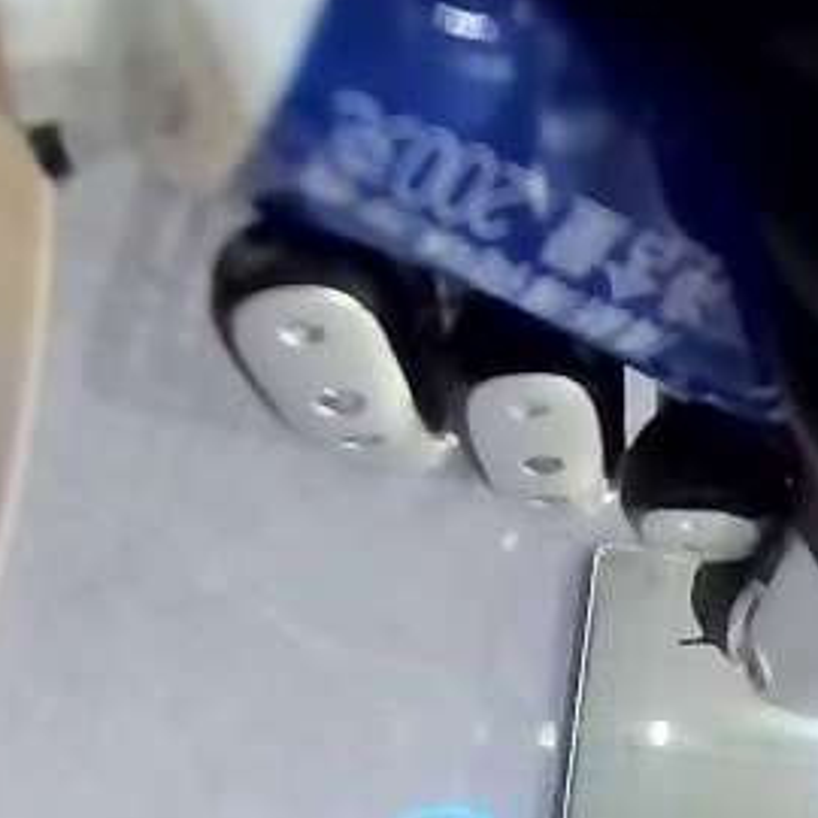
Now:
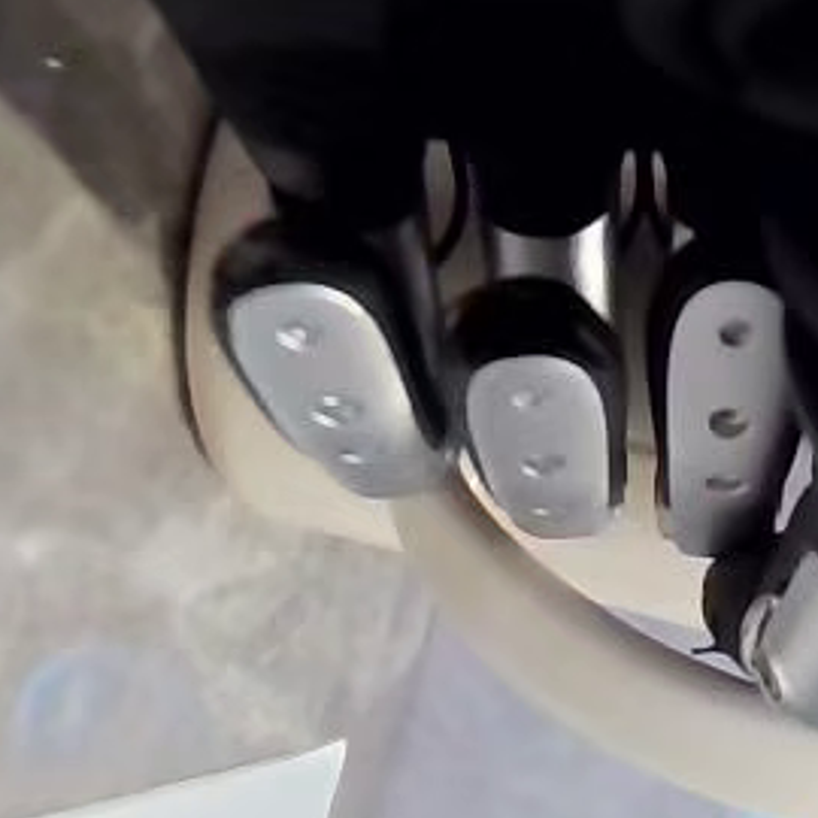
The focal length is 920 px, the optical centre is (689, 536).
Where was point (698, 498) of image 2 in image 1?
moved
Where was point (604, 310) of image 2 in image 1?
moved
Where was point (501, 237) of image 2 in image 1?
moved
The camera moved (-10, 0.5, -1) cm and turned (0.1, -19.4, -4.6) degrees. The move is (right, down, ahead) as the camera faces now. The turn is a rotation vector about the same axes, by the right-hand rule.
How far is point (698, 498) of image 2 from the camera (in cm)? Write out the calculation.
Match in image 1: it moved, so can't triangulate
Depth by eye ≈ 11.3 cm
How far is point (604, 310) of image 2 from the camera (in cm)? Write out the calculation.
Match in image 1: it moved, so can't triangulate
Depth by eye ≈ 10.4 cm
